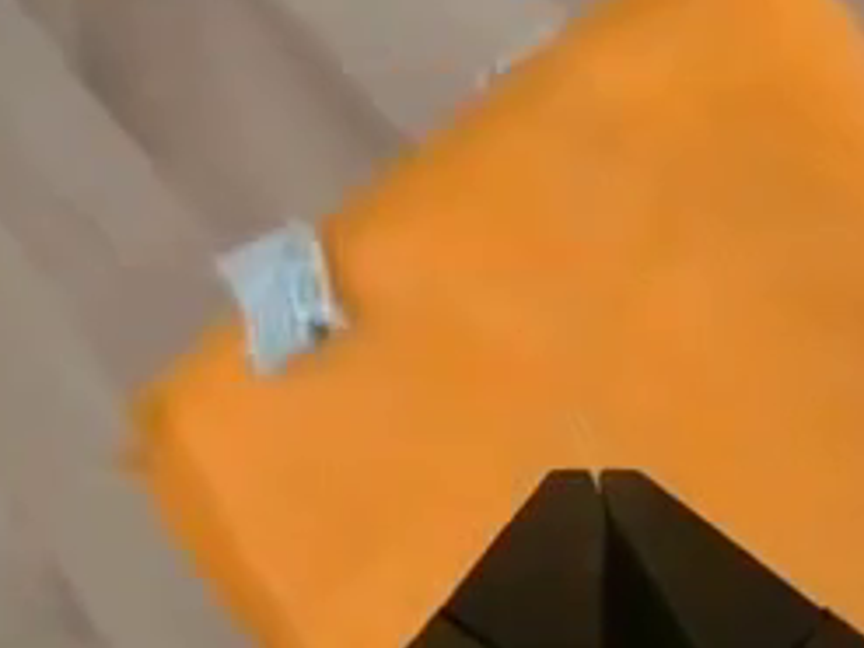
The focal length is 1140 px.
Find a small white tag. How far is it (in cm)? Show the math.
Position in the image: (274, 271)
Edges: (262, 235), (305, 353)
Apparent size = √((305 - 262)² + (353 - 235)²) = 126 px
Actual size ≈ 2.5 cm
Distance from the camera = focal length × actual size / apparent size = 1140 × 2.5 / 126 = 22.6 cm
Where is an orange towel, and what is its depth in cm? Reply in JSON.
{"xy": [687, 278], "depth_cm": 18.4}
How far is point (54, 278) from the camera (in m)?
0.288
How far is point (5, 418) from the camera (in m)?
0.293
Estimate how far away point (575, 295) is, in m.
0.191
